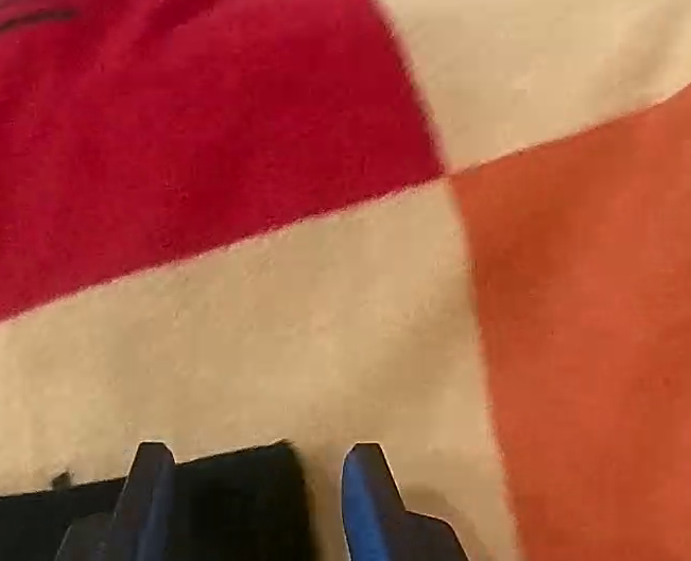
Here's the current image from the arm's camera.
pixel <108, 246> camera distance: 0.15 metres
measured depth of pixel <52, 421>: 0.14 metres
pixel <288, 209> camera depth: 0.15 metres
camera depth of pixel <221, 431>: 0.14 metres
